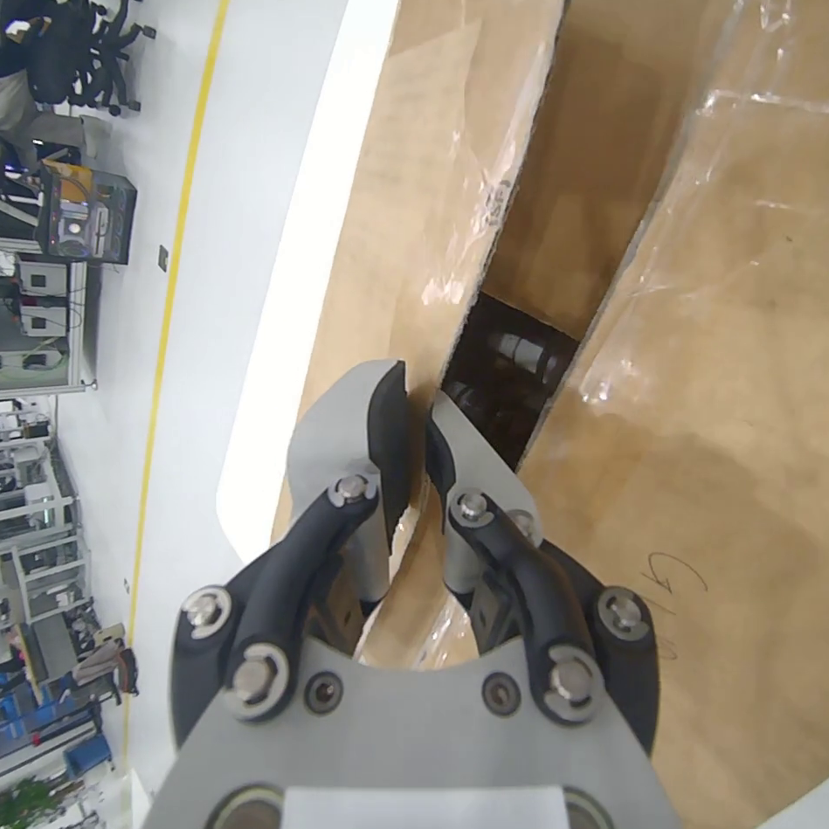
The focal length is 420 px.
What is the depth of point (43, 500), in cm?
353.3
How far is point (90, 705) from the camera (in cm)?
398.5
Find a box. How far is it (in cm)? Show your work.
Pixel: (87, 207)
Opposite edges: (78, 260), (90, 168)
Span in the image = √((90 - 78)² + (260 - 168)²) = 93 px
Physical span ≈ 49.2 cm
Distance = focal length · physical span / span in the image = 420 · 49.2 / 93 = 222.2 cm
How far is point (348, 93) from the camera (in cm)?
39.5
